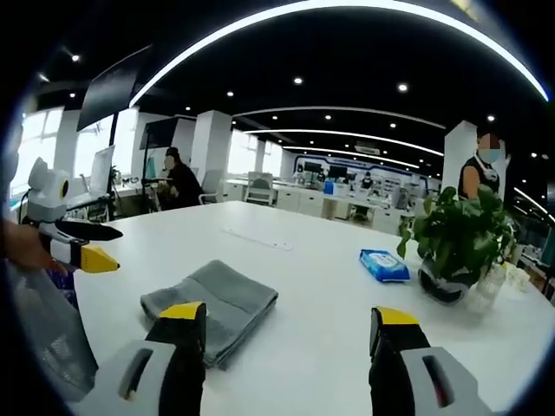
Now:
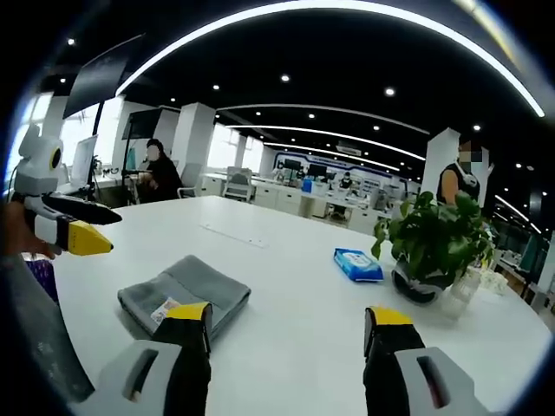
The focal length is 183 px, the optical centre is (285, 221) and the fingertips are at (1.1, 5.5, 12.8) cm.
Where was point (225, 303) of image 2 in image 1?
[252, 307]
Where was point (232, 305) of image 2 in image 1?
[260, 309]
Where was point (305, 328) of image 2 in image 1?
[333, 331]
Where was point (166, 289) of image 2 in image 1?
[191, 294]
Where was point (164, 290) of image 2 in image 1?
[188, 295]
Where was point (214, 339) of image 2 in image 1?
[240, 343]
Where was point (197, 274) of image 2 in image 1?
[222, 278]
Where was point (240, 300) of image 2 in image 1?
[267, 303]
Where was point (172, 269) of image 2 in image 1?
[197, 274]
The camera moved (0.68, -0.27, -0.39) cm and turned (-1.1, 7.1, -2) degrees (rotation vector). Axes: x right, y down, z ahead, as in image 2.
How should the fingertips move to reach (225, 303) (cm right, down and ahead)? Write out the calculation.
In image 1: (252, 307)
Lens distortion: too large to triangulate
Estimated depth ≈ 24.6 cm
Right of the camera ≈ -9.0 cm
Down from the camera ≈ 12.4 cm
From the fingertips = (right, down, depth) - fingertips = (-9.0, 12.4, 24.6) - (1.1, 5.5, 12.8) = (-10.1, 6.9, 11.8) cm
Between the fingers? no
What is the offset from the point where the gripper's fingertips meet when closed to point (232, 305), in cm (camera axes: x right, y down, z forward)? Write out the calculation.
In image 1: (260, 309)
Lens distortion: small
Corrected for the turn = (260, 309) rotated by (1.1, -7.1, 2) degrees = (234, 306)
Shift in x = 234 - 232 = 2 px, too small to triangulate
Estimated depth ≈ 25.0 cm
Right of the camera ≈ -8.1 cm
Down from the camera ≈ 12.8 cm
From the fingertips = (right, down, depth) - fingertips = (-8.1, 12.8, 25.0) - (1.1, 5.5, 12.8) = (-9.2, 7.3, 12.2) cm
Between the fingers? no
